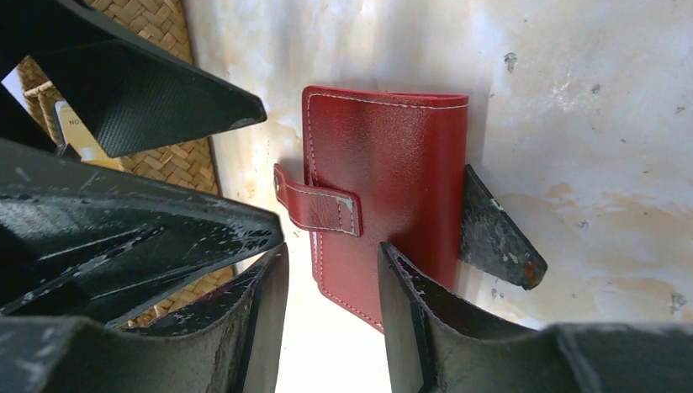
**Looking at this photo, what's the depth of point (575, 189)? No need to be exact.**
0.11 m

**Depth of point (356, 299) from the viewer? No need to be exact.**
0.17 m

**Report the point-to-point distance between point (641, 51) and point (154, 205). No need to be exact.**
0.13 m

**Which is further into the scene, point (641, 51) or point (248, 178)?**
Point (248, 178)

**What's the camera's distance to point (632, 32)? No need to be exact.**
0.09 m

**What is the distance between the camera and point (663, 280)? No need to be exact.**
0.10 m

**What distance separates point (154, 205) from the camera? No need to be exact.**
0.09 m

